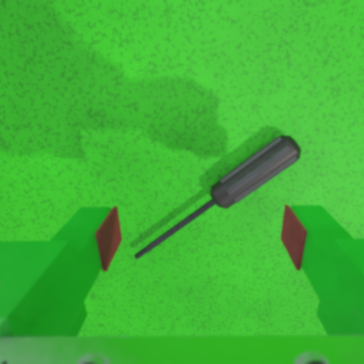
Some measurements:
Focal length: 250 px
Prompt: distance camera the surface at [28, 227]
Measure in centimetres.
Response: 17.0cm

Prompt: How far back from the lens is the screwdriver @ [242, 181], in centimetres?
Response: 13.1cm

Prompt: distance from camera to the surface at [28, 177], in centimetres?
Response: 15.7cm

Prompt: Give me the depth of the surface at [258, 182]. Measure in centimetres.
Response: 13.2cm

